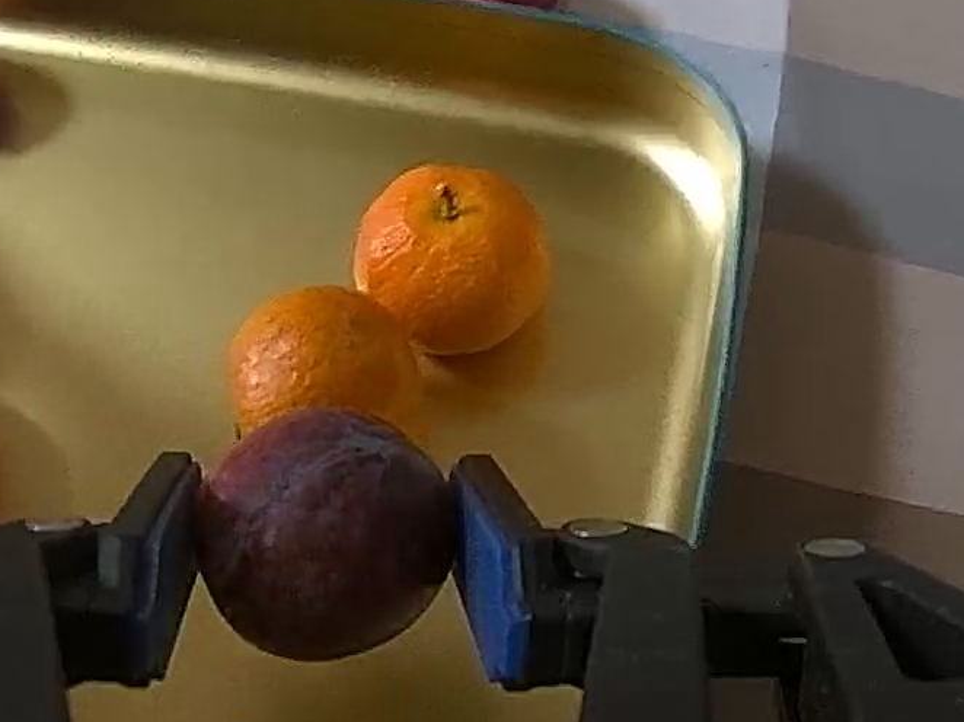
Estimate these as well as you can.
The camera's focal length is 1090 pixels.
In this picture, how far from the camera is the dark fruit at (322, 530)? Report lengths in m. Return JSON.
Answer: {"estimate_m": 0.12}
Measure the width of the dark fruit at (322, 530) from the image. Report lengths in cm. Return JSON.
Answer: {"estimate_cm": 3}
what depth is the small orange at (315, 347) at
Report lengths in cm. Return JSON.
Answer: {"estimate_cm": 20}
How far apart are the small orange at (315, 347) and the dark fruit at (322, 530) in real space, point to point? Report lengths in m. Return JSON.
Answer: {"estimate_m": 0.08}
